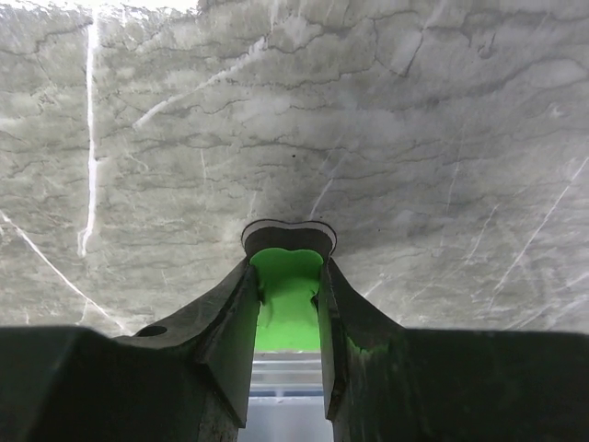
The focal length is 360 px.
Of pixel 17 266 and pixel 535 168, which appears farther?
pixel 17 266

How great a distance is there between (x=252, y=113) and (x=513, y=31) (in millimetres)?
71

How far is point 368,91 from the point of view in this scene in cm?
10.0

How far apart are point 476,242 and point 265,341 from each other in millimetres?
100

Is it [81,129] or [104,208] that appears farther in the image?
[104,208]

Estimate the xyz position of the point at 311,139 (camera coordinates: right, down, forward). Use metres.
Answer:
(0.003, -0.025, 0.112)

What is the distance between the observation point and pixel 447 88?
100 mm

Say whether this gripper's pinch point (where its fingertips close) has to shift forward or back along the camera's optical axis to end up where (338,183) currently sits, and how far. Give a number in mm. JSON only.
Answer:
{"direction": "back", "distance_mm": 24}

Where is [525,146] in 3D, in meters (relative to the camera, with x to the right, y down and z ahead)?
(0.072, -0.023, 0.116)

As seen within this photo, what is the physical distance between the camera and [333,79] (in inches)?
3.84

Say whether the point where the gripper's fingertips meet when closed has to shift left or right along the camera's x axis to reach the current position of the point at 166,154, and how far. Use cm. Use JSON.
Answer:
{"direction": "left", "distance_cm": 3.8}

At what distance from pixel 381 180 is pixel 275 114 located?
0.044 metres

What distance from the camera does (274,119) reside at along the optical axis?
0.106m

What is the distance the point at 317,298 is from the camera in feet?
0.461

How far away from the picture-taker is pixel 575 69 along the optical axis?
97 mm

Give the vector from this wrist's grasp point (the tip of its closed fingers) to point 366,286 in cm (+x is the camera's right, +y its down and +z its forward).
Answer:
(3.7, 1.4, 2.6)

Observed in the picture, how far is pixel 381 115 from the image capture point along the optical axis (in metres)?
0.106

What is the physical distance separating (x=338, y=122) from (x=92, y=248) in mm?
113

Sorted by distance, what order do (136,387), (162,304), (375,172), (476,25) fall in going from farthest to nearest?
(162,304)
(375,172)
(476,25)
(136,387)

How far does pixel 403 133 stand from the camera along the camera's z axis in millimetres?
111

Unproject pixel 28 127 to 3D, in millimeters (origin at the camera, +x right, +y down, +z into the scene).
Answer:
(-81, -27, 106)

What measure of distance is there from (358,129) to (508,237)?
87mm

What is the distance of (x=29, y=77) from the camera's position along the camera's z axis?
95 mm

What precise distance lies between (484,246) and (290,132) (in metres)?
0.100

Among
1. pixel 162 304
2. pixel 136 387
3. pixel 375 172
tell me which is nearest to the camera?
pixel 136 387

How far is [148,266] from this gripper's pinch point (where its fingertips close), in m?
0.063

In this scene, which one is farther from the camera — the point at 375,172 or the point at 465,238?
the point at 465,238
